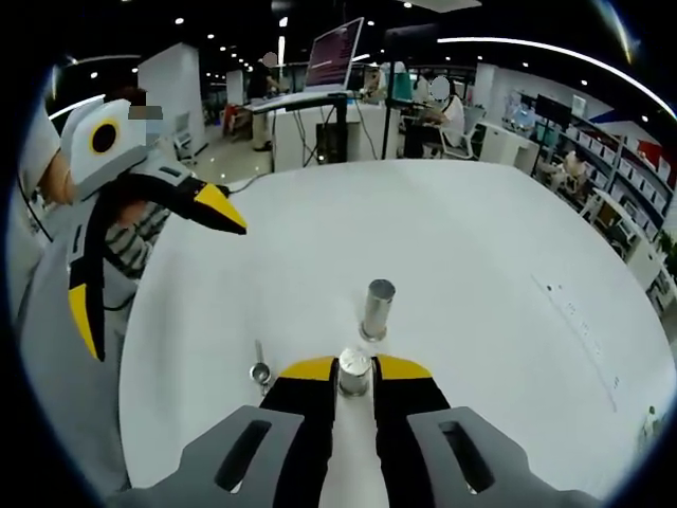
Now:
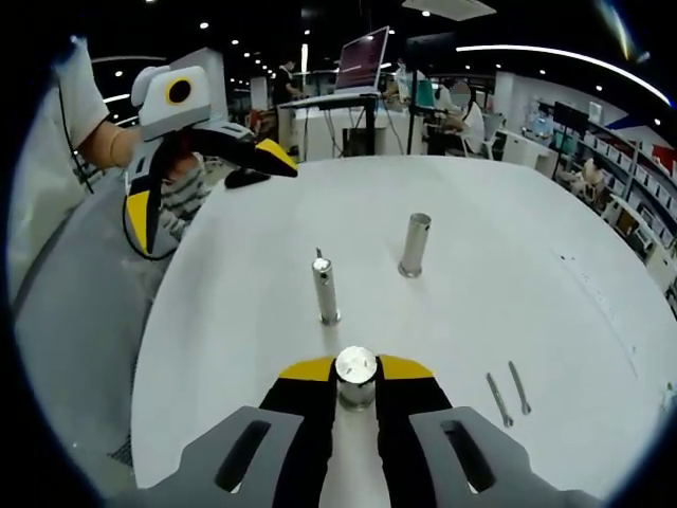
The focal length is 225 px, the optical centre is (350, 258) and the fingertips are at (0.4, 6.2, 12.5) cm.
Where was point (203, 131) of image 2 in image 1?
[141, 176]
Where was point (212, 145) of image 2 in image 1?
[152, 191]
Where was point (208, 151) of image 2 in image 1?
[151, 198]
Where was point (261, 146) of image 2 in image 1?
[201, 198]
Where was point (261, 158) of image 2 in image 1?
[202, 211]
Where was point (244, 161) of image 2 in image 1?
[187, 212]
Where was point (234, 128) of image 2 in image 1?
[173, 171]
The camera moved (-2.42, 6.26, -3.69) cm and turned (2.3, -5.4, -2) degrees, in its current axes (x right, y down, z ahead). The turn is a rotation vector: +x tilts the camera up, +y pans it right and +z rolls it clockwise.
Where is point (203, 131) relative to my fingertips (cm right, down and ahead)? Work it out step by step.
In image 1: (141, 176)
Lens distortion: too large to triangulate
Estimated depth ≈ 17.6 cm
Right of the camera ≈ -15.9 cm
Down from the camera ≈ -13.8 cm
From the fingertips = (right, down, depth) − fingertips = (-15.9, -13.8, 17.6) − (0.4, 6.2, 12.5) = (-16.3, -20.0, 5.1) cm
Between the fingers? no
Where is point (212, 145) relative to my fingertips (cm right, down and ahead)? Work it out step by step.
In image 1: (152, 191)
Lens distortion: too large to triangulate
Estimated depth ≈ 18.6 cm
Right of the camera ≈ -14.9 cm
Down from the camera ≈ -12.2 cm
From the fingertips = (right, down, depth) − fingertips = (-14.9, -12.2, 18.6) − (0.4, 6.2, 12.5) = (-15.3, -18.4, 6.1) cm
Between the fingers? no
